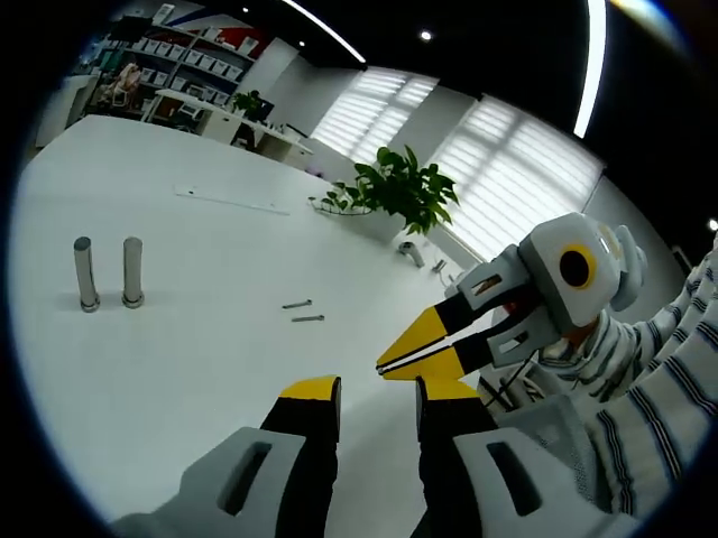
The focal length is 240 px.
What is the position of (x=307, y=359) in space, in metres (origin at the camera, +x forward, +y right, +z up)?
(0.240, -0.073, -0.094)

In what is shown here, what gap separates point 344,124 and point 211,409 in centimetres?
396.7

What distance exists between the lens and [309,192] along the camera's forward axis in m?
0.841

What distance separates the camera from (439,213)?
789 millimetres

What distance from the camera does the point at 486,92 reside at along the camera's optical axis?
202.4 centimetres

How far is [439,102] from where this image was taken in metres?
2.386

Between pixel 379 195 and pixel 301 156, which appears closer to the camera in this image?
pixel 379 195

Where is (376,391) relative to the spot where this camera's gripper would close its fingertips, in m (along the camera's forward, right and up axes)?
(0.143, -0.001, -0.083)

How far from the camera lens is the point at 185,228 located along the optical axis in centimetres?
25.9

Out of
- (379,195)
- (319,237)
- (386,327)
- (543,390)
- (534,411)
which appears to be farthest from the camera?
(543,390)

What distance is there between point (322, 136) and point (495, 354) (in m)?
4.167

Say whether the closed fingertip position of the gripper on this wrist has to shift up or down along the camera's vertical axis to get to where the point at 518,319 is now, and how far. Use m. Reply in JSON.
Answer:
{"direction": "up", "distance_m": 0.026}

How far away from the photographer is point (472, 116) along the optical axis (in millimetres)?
2190

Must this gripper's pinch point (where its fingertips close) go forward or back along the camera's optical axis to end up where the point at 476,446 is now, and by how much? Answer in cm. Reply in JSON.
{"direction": "back", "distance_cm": 6.5}

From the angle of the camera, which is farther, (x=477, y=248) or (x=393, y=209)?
(x=477, y=248)

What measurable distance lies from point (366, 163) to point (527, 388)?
3.135m

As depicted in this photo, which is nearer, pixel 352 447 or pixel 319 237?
pixel 352 447

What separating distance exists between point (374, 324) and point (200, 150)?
726mm

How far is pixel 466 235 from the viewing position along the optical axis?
228.3 cm

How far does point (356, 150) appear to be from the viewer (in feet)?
10.139

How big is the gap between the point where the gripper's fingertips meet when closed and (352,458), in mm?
122

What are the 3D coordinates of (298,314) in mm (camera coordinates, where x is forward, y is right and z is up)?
(291, -97, -53)

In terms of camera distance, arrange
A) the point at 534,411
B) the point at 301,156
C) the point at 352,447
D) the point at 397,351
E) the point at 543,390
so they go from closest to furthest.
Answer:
the point at 397,351 < the point at 352,447 < the point at 534,411 < the point at 543,390 < the point at 301,156

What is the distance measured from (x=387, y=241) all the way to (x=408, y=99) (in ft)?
9.729

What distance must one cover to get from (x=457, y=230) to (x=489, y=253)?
41.9cm

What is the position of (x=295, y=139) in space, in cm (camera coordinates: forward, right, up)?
(299.9, -118.0, 200.3)

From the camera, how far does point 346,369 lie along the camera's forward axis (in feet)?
0.859
